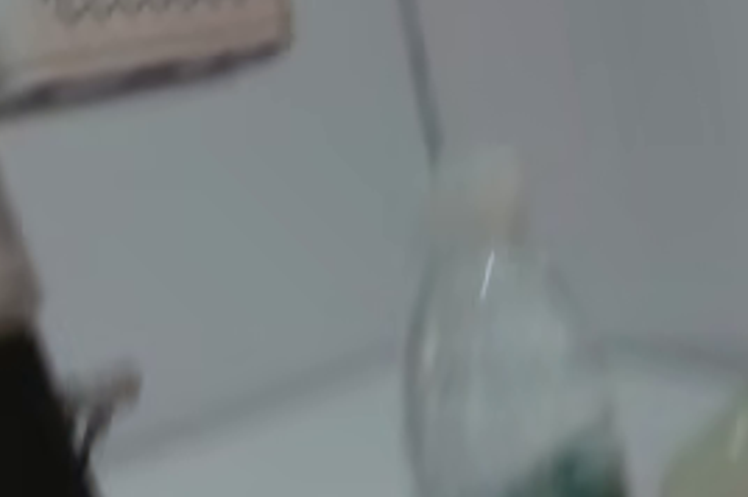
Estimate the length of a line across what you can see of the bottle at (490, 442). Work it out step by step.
Real span ≈ 5.6 cm
Endpoints: (414, 457), (612, 419)
Span in pixels = sqrt((612 - 414)^2 + (457 - 419)^2) = 202 px
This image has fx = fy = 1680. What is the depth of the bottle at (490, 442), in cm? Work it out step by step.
Distance from the camera = focal length * real span / span in pixels = 1680 * 5.6 / 202 = 46.6 cm
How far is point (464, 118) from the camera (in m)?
1.034
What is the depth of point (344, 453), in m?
0.880
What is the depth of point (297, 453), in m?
0.899
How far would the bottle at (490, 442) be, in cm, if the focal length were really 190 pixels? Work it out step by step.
Distance from the camera = focal length * real span / span in pixels = 190 * 5.6 / 202 = 5.3 cm
